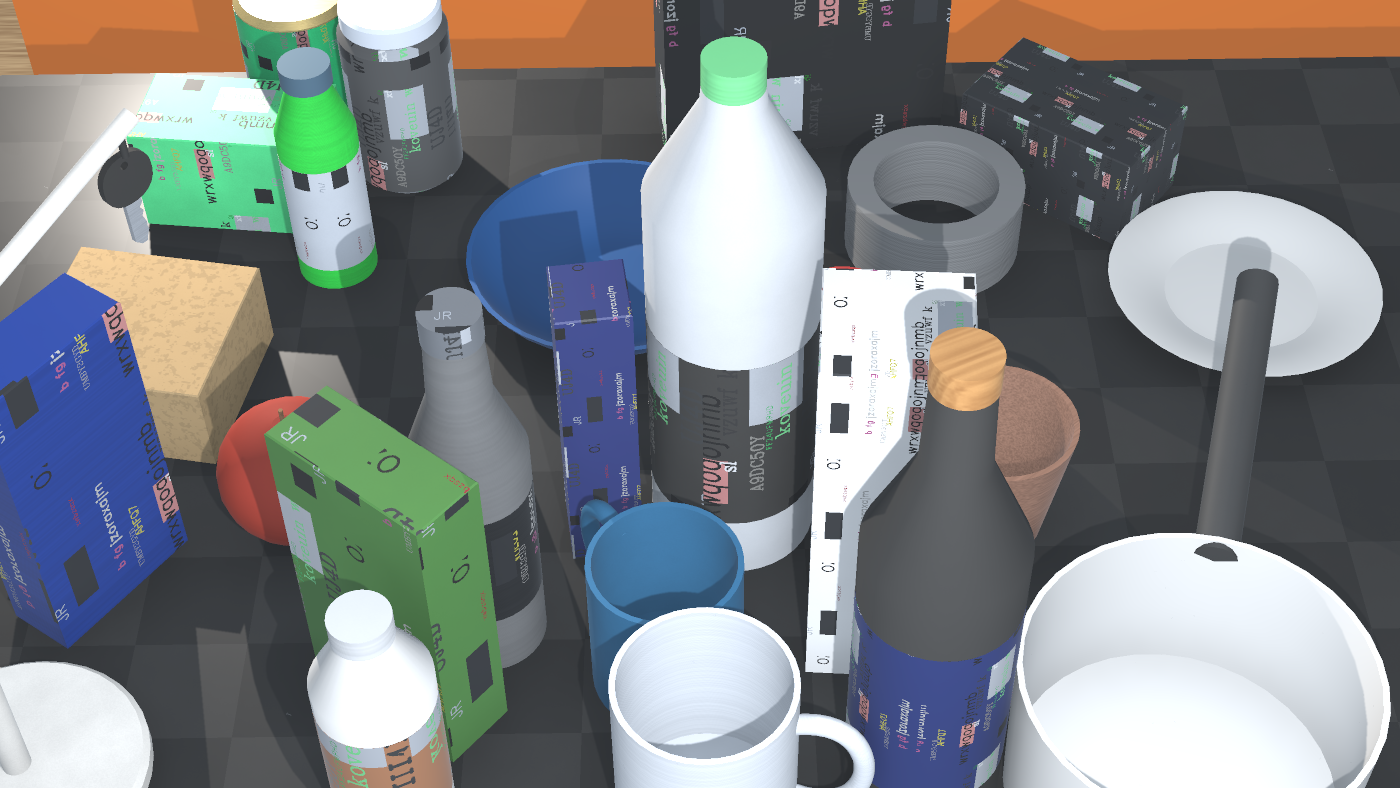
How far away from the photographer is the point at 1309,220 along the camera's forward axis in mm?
1325

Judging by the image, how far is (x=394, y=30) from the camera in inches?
50.34

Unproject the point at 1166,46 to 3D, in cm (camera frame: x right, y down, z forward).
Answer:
(37.6, -28.0, 173.4)

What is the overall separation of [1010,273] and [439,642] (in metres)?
0.48

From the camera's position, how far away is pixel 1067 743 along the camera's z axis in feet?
3.53

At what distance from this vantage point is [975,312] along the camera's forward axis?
3.204ft

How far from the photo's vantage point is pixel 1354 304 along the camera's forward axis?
1.28 metres

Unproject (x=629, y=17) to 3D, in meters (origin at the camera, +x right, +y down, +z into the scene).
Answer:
(-0.056, -0.299, 1.708)

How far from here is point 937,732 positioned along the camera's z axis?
38.14 inches

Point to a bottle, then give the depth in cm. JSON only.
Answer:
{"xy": [377, 700], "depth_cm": 96.2}

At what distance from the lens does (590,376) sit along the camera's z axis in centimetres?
106.4

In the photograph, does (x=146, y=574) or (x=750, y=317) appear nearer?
(x=750, y=317)

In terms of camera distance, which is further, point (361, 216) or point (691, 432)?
point (361, 216)

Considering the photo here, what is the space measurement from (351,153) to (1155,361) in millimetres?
485

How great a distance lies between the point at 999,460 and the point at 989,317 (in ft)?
0.43

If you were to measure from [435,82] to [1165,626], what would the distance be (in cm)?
55.0

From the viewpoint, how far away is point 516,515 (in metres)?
1.04

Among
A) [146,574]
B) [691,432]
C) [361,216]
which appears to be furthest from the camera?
[361,216]
